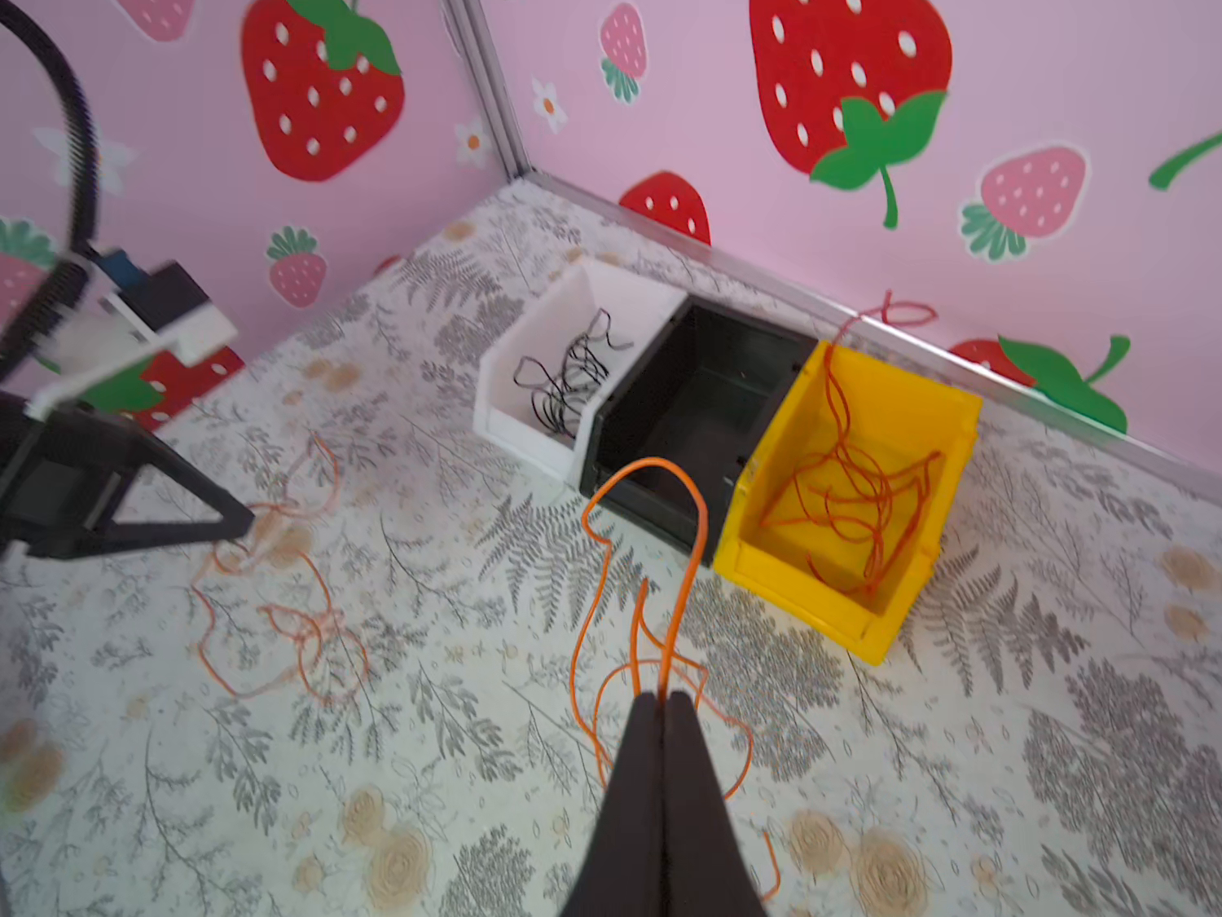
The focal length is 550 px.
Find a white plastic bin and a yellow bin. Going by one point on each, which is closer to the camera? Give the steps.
White plastic bin: pixel (594, 287), depth ≈ 53.7 cm
Yellow bin: pixel (914, 416), depth ≈ 41.3 cm
Depths: 41.3 < 53.7
Answer: yellow bin
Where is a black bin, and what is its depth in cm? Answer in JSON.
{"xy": [692, 405], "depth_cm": 50.5}
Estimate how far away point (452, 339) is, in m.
0.601
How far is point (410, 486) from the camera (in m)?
0.495
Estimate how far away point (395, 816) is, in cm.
34.9
